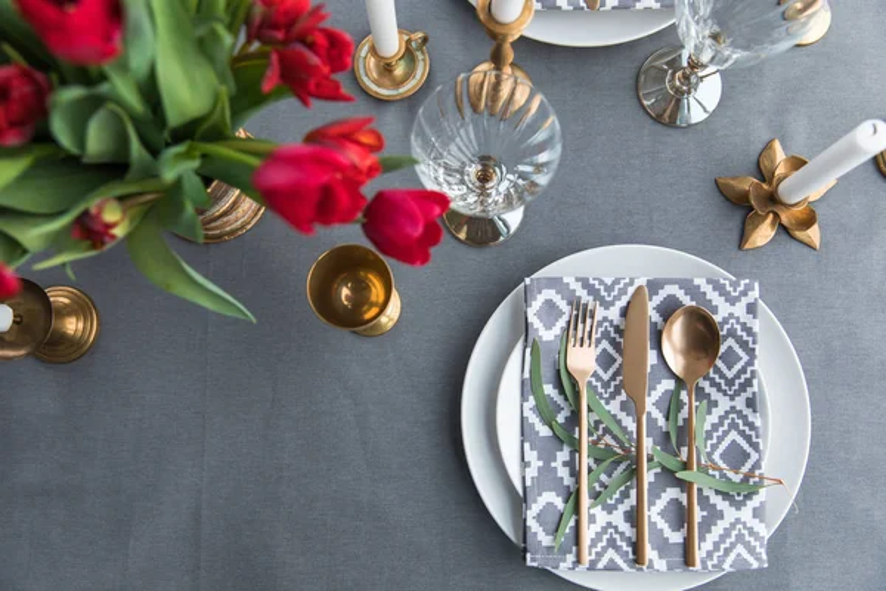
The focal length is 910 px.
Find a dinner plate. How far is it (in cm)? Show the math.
Location: (516, 417)
Endpoints: (495, 414), (767, 420)
Size in pixels = √((767 − 495)² + (420 − 414)²) = 272 px
True size ≈ 21.1 cm
Distance = focal length × true size / size in pixels = 910 × 21.1 / 272 = 70.6 cm
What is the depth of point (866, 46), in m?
0.783
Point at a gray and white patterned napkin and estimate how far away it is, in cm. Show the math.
Location: (666, 494)
Endpoints: (640, 281), (651, 568)
Size in pixels = √((651 − 640)² + (568 − 281)²) = 287 px
True size ≈ 22.2 cm
Distance = focal length × true size / size in pixels = 910 × 22.2 / 287 = 70.4 cm
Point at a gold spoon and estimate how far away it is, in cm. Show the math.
Location: (691, 365)
Endpoints: (691, 306), (691, 566)
Size in pixels = 566 − 306 = 260 px
True size ≈ 20.2 cm
Distance = focal length × true size / size in pixels = 910 × 20.2 / 260 = 70.7 cm
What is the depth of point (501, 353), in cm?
72.4
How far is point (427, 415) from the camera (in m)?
0.735
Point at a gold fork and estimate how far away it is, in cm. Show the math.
Location: (581, 376)
Endpoints: (578, 299), (584, 565)
Size in pixels = √((584 − 578)² + (565 − 299)²) = 266 px
True size ≈ 20.8 cm
Distance = focal length × true size / size in pixels = 910 × 20.8 / 266 = 71.2 cm
